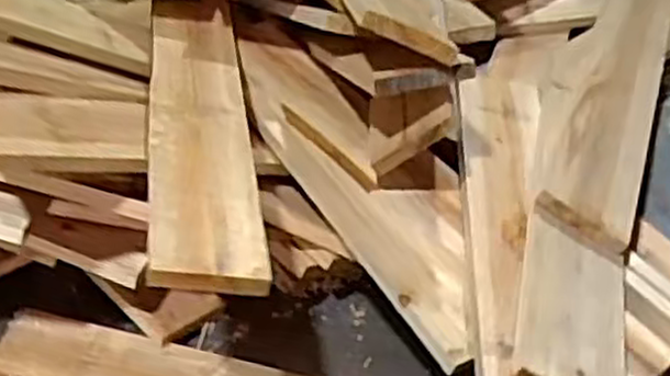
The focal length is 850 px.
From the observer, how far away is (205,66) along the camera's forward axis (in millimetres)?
771

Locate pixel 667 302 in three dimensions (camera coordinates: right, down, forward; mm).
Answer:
(265, 94, 723)

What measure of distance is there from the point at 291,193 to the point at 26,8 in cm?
29.4

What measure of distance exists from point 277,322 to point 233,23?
0.31 metres

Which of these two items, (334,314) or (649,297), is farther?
(334,314)

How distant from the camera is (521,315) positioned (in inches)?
24.96

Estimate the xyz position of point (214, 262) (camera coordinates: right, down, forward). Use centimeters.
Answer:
(-7.9, 4.9, 54.7)

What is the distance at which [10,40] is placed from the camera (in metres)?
0.69

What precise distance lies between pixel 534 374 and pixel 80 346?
0.39 meters

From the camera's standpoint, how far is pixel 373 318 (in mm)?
784

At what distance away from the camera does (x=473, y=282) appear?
702mm

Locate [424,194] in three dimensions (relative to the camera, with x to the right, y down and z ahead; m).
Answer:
(0.076, 0.006, 0.757)

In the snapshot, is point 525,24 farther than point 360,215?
Yes

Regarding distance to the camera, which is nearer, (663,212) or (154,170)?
(154,170)

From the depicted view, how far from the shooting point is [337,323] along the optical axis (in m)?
0.79

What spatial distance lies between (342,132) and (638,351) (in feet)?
1.01

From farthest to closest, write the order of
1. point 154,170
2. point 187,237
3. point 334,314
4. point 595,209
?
point 334,314 → point 595,209 → point 154,170 → point 187,237

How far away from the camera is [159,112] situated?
0.69 m

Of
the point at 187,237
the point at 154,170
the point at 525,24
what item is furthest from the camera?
the point at 525,24

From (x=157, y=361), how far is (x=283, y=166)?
215 mm

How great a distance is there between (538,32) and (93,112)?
25.60 inches

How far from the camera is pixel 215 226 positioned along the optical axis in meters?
0.57

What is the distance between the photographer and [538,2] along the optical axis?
1.14m
